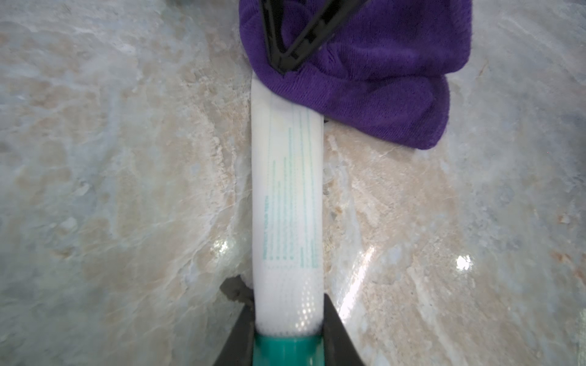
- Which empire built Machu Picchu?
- The Inca Empire built Machu Picchu.
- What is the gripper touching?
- The gripper's black fingers at the bottom are around the teal end of a long white object.
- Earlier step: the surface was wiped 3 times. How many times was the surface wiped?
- The surface was wiped 3 times.
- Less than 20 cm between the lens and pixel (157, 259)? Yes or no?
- Yes.
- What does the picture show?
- It shows a white, tube-like object with a teal end between black gripper fingers, next to a purple cloth on a marbled surface.
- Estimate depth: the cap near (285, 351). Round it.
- 7 cm.
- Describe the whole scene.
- A long white object with faint green print and a teal end lies over a shiny, marble-patterned surface in beige and grey. Black gripper fingers are on either side of its teal end. A purple cloth covers its far end, with another black, jaw-like part resting on the cloth.
